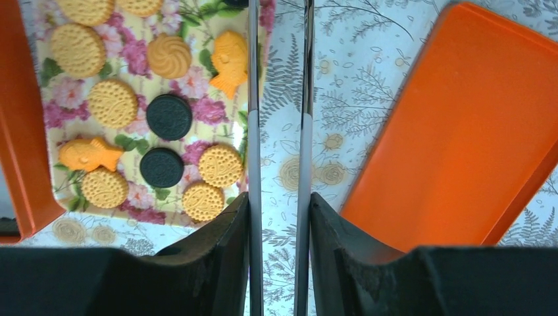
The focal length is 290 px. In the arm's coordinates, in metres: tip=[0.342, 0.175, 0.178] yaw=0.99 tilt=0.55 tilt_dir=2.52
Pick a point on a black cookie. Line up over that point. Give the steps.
Black cookie: at (161, 164)
Spot straight below the gripper: (277, 128)
Offset right in the image ~ -0.125 m
Offset up in the image ~ -0.034 m
Image right, in the arm's axes = (cos(yaw), sin(yaw)) = (cos(0.99), sin(0.99)) = (0.549, 0.836)
Image up, in the arm's axes = (-sin(yaw), cos(yaw)) = (-0.836, 0.549)
Move = offset right * image right + offset up * image up = -0.125 * (0.549, 0.836) + (-0.034) * (-0.836, 0.549) = (-0.040, -0.123) m
New position = tip + move = (0.342, 0.175) + (-0.040, -0.123) = (0.302, 0.052) m
Distance to move = sqrt((-0.040)**2 + (-0.123)**2) = 0.129 m
Already lined up (within 0.02 m)? 0.129 >= 0.02, so no
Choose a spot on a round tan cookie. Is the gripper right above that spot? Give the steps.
Round tan cookie: at (76, 43)
Spot straight below the gripper: (277, 128)
Offset right in the image ~ -0.188 m
Offset up in the image ~ 0.087 m
Image right, in the arm's axes = (cos(yaw), sin(yaw)) = (cos(0.99), sin(0.99)) = (0.549, 0.836)
Image up, in the arm's axes = (-sin(yaw), cos(yaw)) = (-0.836, 0.549)
Move = offset right * image right + offset up * image up = -0.188 * (0.549, 0.836) + 0.087 * (-0.836, 0.549) = (-0.176, -0.109) m
New position = tip + move = (0.342, 0.175) + (-0.176, -0.109) = (0.166, 0.066) m
Distance to move = sqrt((-0.176)**2 + (-0.109)**2) = 0.207 m
Lined up (within 0.02 m)? 0.207 >= 0.02, so no
